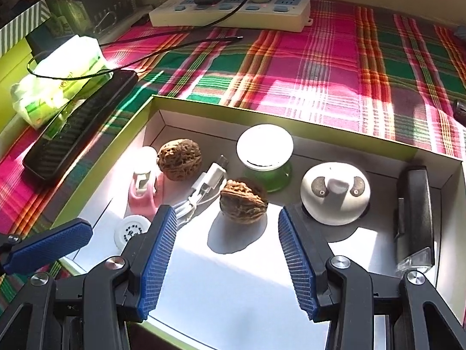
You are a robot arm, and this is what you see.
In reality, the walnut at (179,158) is 0.030 metres wide.
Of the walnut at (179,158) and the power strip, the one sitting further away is the power strip.
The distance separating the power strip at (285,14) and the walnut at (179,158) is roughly 0.244 metres.
